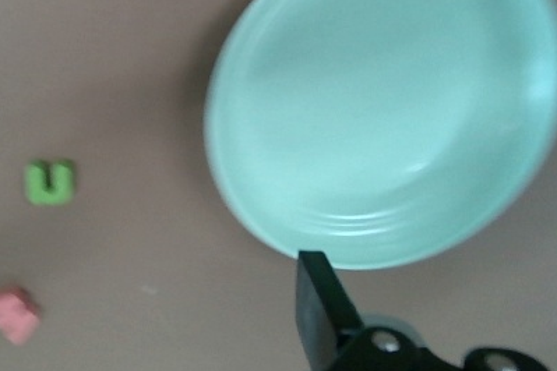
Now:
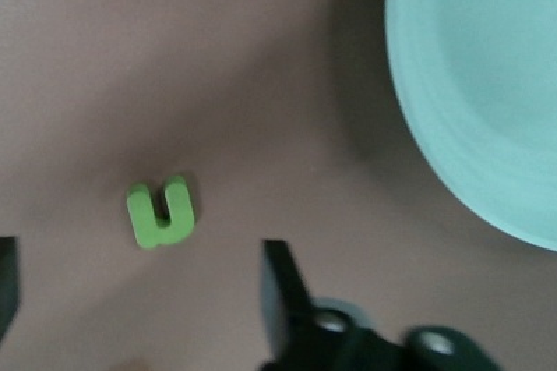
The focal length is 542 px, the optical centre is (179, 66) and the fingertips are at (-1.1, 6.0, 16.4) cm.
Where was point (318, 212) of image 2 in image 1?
[156, 204]
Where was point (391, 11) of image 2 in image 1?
[211, 97]
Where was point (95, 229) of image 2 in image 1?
[1, 184]
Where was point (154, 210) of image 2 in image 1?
[43, 179]
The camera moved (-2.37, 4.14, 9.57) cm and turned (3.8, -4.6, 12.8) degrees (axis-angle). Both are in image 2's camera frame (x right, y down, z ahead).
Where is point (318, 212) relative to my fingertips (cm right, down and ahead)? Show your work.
In image 1: (156, 204)
Lens distortion: small
Corrected for the turn = (156, 204) rotated by (-3.8, 4.6, -12.8) degrees = (235, 240)
Parallax in x = 235 - 318 = -83 px
Pixels from centre = 235 - 179 = 56 px
Depth = (focal length * move right - pixels from centre * move ahead) / parallax = (542 * (-2.37) - 56 * 9.57) / (-83) = (-1284.54 - 535.92) / (-83) = -1820.46 / (-83) = 21.9 cm
Right of the camera = (x - centre x) * depth / focal length = (318 - 179) * 21.9 / 542 = 5.6 cm
Down from the camera = (y - centre y) * depth / focal length = (212 - 66) * 21.9 / 542 = 5.9 cm
From the fingertips = (right, down, depth) - fingertips = (5.6, 5.9, 21.9) - (-1.1, 6.0, 16.4) = (6.7, -0.1, 5.5) cm
Between the fingers? no
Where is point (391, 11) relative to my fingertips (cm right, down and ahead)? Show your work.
In image 1: (211, 97)
Lens distortion: small
Corrected for the turn = (211, 97) rotated by (-3.8, 4.6, -12.8) degrees = (265, 121)
Parallax in x = 265 - 391 = -126 px
Pixels from centre = 265 - 179 = 86 px
Depth = (focal length * move right - pixels from centre * move ahead) / parallax = (542 * (-2.37) - 86 * 9.57) / (-126) = (-1284.54 - 823.02) / (-126) = -2107.56 / (-126) = 16.7 cm
Right of the camera = (x - centre x) * depth / focal length = (391 - 179) * 16.7 / 542 = 6.5 cm
Down from the camera = (y - centre y) * depth / focal length = (11 - 66) * 16.7 / 542 = -1.7 cm
From the fingertips = (right, down, depth) - fingertips = (6.5, -1.7, 16.7) - (-1.1, 6.0, 16.4) = (7.6, -7.7, 0.3) cm
Between the fingers? no
